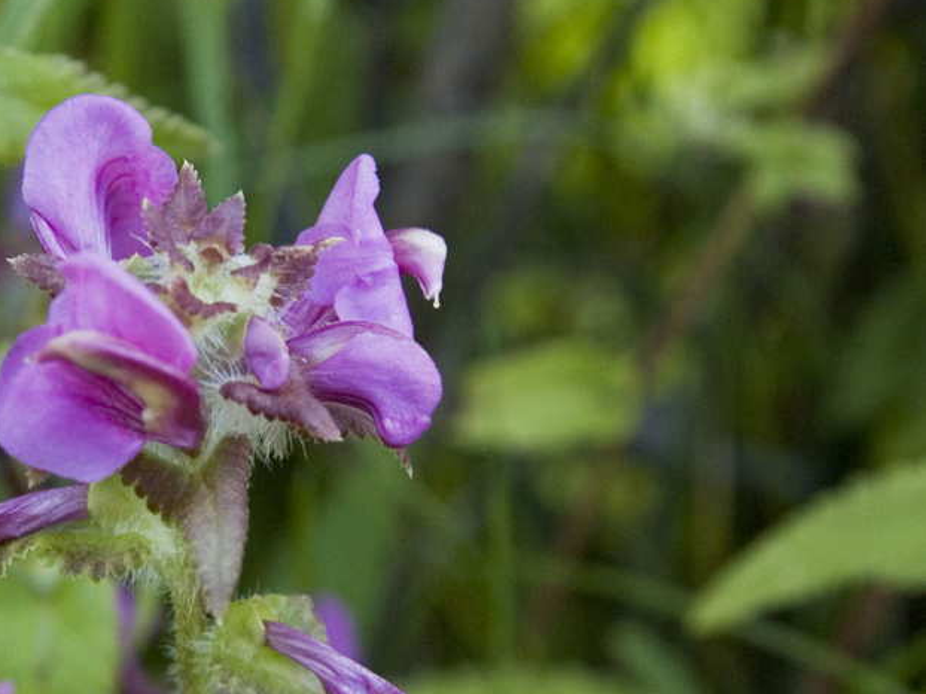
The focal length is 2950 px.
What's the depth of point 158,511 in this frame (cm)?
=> 20.6
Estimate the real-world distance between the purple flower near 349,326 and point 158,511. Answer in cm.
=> 1.9
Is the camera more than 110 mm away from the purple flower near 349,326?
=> yes
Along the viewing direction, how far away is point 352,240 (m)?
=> 0.198
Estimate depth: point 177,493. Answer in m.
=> 0.205
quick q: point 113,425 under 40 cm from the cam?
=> yes
